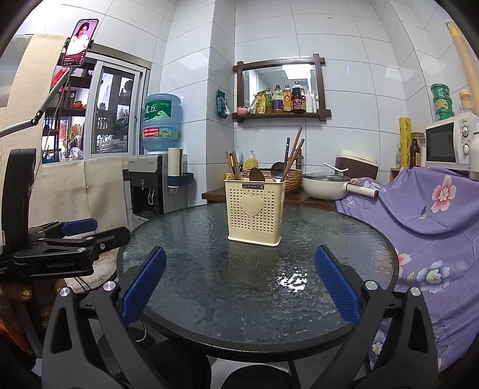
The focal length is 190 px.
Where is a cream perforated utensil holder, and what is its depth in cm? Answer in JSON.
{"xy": [253, 203], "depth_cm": 42.5}
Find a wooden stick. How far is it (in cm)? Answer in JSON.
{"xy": [293, 157], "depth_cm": 42.5}
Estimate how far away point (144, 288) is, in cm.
7.8
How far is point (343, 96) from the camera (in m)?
1.087
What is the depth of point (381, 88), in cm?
92.9
